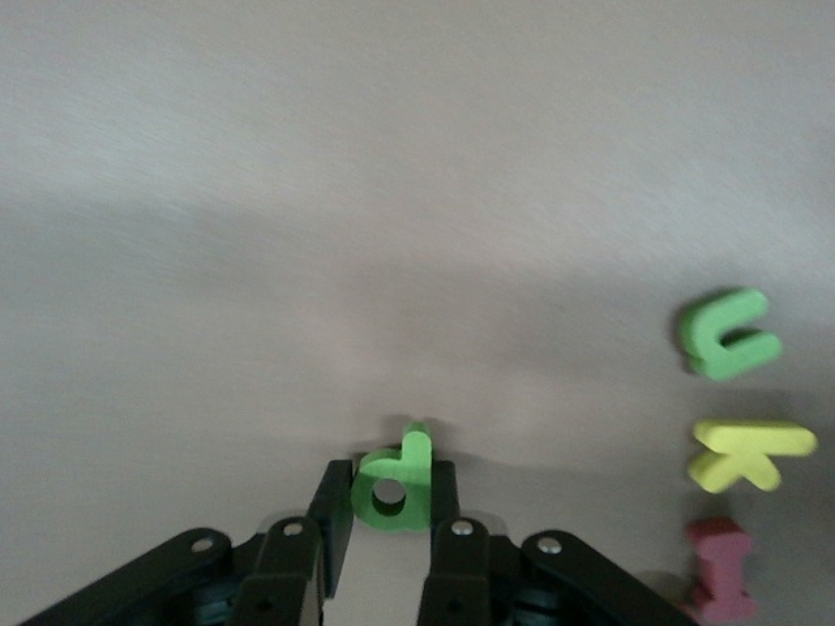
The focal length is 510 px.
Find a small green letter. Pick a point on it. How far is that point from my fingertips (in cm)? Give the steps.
Where the fingertips would meet: pixel (389, 509), depth ≈ 16.4 cm
Small green letter: pixel (409, 461), depth ≈ 15.1 cm
Forward = object depth - fingertip depth = 15.1 - 16.4 = -1.3 cm
Right of the fingertips ≈ 0.7 cm
Down from the fingertips ≈ -2.0 cm
Straight-line distance = √(forward² + right² + down²) = √((-1.3)² + 0.7² + (-2.0)²) = 2.5 cm
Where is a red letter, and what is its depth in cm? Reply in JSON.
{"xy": [722, 587], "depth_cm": 16.4}
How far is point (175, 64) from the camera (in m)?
0.146
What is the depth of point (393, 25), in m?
0.144
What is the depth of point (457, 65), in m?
0.146
